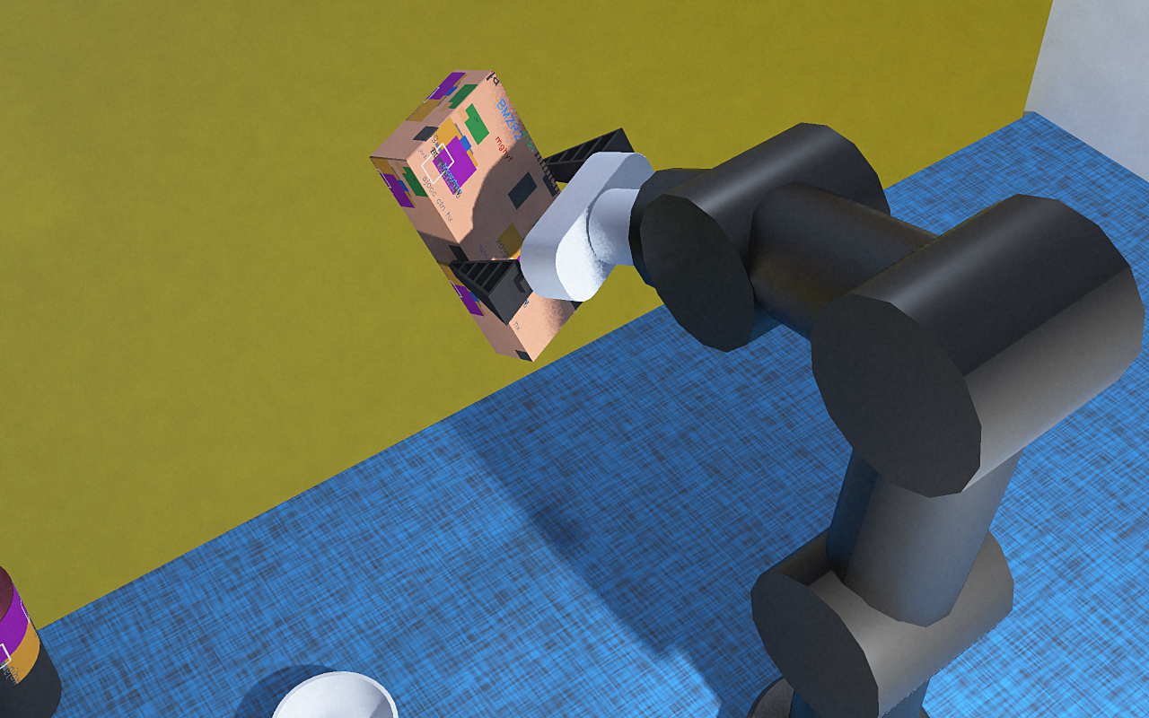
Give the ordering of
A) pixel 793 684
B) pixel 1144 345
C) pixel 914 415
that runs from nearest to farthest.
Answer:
1. pixel 914 415
2. pixel 793 684
3. pixel 1144 345

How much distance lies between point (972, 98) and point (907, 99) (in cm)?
11.9

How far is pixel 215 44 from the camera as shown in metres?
2.765

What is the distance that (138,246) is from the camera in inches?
92.60

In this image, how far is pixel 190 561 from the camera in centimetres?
104.1

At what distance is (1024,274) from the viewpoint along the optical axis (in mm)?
584

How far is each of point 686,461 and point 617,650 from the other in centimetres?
17.9

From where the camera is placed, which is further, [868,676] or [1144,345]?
[1144,345]

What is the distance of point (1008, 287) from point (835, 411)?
99 mm

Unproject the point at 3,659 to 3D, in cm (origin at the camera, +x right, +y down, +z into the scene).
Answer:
(-35.4, 18.6, 88.3)

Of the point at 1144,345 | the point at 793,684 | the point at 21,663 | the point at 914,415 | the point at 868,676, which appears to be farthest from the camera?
the point at 1144,345

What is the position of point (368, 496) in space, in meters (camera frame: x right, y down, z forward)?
(-0.156, 0.105, 1.082)

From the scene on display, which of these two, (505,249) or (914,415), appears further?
(505,249)

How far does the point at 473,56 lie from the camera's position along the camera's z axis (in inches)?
107.53

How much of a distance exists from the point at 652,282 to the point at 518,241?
13.8 cm

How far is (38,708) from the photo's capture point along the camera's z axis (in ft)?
3.057

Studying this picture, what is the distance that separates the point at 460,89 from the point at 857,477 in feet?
1.253

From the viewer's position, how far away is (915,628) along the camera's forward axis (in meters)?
0.731

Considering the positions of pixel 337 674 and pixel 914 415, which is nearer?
pixel 914 415

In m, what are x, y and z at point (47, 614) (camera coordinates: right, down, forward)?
(-0.683, 0.331, 1.848)

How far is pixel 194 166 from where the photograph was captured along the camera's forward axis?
8.200ft

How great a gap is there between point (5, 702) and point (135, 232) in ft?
5.174

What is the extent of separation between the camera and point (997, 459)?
58.8 centimetres
